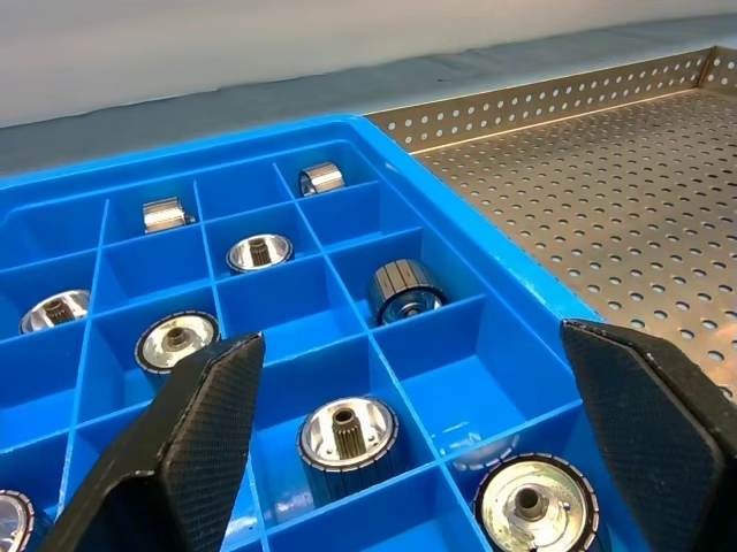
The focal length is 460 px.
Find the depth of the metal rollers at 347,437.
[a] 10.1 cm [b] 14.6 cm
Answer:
b
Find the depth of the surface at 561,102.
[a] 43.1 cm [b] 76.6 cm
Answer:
a
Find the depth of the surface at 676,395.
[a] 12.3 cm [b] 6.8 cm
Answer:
b
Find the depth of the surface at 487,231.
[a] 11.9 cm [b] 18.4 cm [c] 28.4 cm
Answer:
b
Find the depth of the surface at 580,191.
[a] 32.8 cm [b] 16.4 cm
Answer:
a
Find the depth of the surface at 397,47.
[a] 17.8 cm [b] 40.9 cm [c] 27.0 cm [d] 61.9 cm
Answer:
d
